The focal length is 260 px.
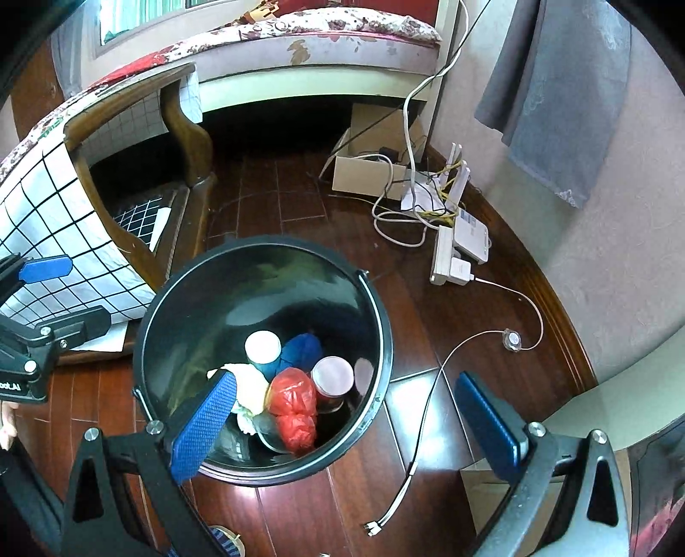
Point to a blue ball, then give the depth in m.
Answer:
(302, 349), 0.367 m

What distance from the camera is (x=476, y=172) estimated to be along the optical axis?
0.657 meters

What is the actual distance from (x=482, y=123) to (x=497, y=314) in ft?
1.350

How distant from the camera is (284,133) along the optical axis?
0.854 meters

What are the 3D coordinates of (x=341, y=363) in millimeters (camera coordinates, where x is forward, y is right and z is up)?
(323, -4, -85)

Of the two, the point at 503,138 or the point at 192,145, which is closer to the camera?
the point at 503,138

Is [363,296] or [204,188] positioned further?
[204,188]

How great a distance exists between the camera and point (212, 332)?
1.048 feet

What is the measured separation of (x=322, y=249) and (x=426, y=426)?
1.112 feet

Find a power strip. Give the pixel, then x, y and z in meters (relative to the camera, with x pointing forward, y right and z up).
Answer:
[450,256], at (0.535, 0.229, 0.083)

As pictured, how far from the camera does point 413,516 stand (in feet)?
0.991

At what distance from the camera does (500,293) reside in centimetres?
55.1

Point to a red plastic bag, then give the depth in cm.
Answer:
(293, 400), 28.3 cm

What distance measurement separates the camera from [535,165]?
293 mm

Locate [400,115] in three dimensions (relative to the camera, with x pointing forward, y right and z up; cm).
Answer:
(72.7, 18.9, 60.8)

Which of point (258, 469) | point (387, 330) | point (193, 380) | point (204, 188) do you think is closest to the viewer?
point (258, 469)

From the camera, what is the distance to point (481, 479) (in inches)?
11.16

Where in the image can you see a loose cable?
(412, 469)

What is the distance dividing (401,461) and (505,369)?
279 millimetres

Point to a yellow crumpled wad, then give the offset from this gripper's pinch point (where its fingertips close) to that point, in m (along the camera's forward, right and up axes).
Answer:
(251, 385), offset (0.200, -0.128, -0.087)

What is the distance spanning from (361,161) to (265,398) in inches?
23.93

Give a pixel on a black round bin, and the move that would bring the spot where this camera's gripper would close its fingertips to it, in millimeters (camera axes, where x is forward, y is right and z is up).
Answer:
(171, 291), offset (103, -182, 40)

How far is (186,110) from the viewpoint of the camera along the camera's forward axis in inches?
17.54
